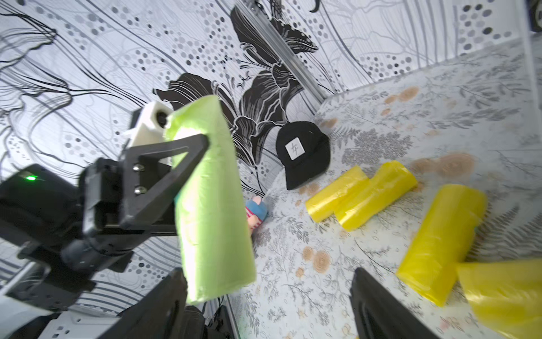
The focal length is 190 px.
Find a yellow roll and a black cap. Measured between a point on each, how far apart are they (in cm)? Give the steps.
Yellow roll: at (439, 247), depth ≈ 21.9 cm
Black cap: at (303, 153), depth ≈ 56.6 cm
Offset across the image ≈ 15.8 cm
Depth offset = 56.6 - 21.9 = 34.7 cm
Distance = √(offset across the image² + depth offset²) = √(15.8² + 34.7²) = 38.1 cm
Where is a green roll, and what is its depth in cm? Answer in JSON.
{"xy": [219, 266], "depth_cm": 12.4}
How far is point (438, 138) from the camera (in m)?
0.33
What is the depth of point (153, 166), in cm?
17.3
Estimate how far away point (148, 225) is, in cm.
15.7
